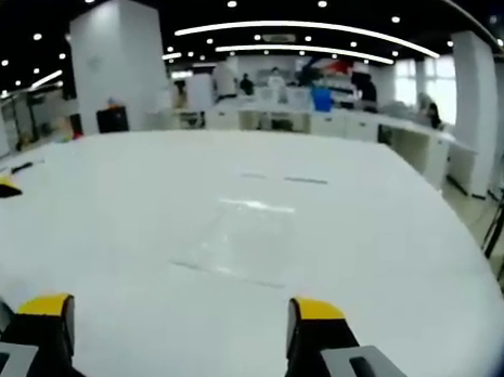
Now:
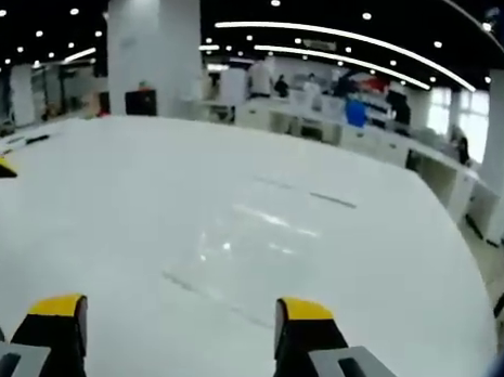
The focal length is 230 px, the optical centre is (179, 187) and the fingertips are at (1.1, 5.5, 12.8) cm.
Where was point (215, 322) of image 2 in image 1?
[224, 291]
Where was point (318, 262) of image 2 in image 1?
[303, 234]
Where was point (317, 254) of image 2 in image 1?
[300, 227]
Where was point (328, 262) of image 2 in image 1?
[312, 232]
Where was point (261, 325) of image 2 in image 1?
[265, 286]
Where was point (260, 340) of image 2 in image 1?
[265, 300]
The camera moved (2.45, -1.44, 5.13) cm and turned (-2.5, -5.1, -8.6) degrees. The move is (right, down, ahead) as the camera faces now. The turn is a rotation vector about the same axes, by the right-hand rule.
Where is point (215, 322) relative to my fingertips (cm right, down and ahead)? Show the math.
In image 1: (224, 291)
Lens distortion: too large to triangulate
Depth by eye ≈ 21.5 cm
Right of the camera ≈ 3.9 cm
Down from the camera ≈ 14.5 cm
Offset = (right, down, depth) − fingertips = (3.9, 14.5, 21.5) − (1.1, 5.5, 12.8) = (2.8, 9.0, 8.7) cm
If I closed now, would that point be between the fingertips? no
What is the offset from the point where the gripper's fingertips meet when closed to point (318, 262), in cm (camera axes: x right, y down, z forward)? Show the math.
In image 1: (303, 234)
Lens distortion: too large to triangulate
Depth by eye ≈ 28.1 cm
Right of the camera ≈ 20.5 cm
Down from the camera ≈ 11.1 cm
Offset = (right, down, depth) − fingertips = (20.5, 11.1, 28.1) − (1.1, 5.5, 12.8) = (19.4, 5.6, 15.3) cm
If I closed now, would that point be between the fingertips? no
